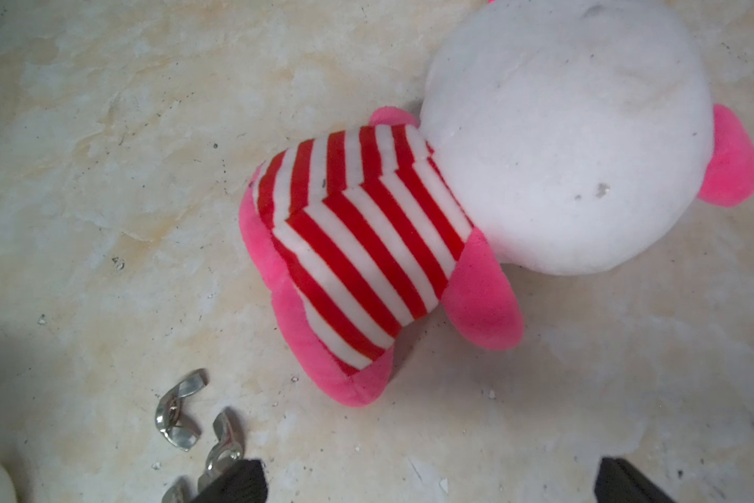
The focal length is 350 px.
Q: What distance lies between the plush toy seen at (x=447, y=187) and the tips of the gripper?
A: About 87mm
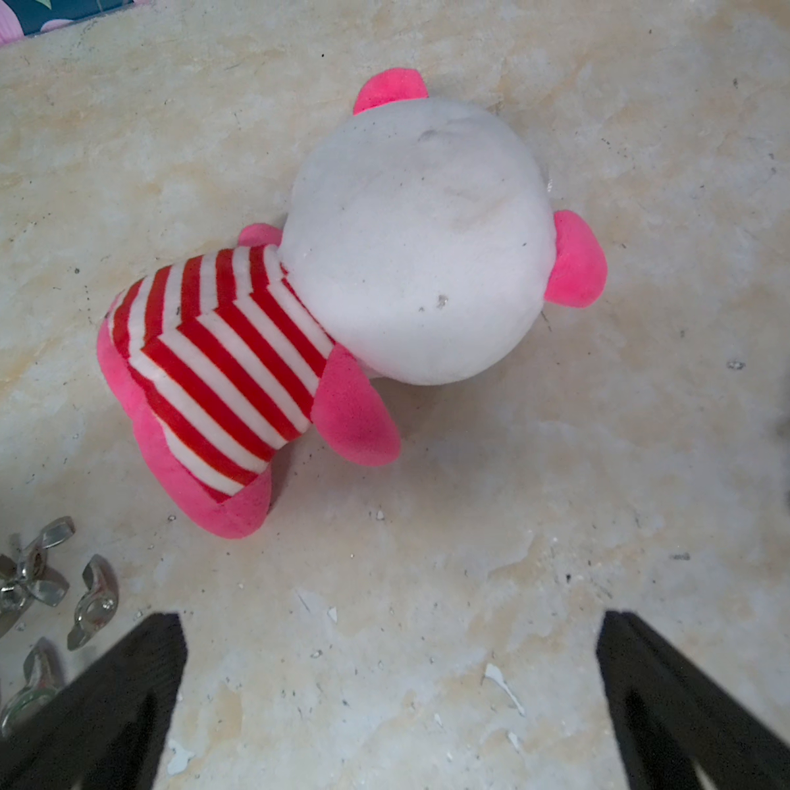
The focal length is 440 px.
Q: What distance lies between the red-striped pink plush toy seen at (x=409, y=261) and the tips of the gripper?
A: About 105mm
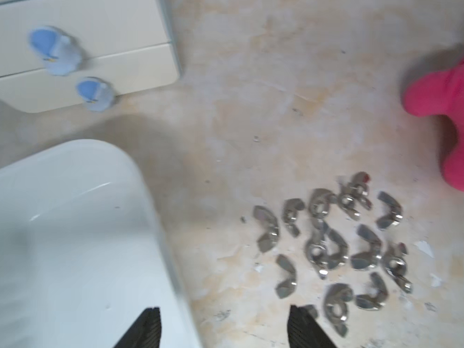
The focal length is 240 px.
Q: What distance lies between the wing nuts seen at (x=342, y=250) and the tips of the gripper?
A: About 165mm
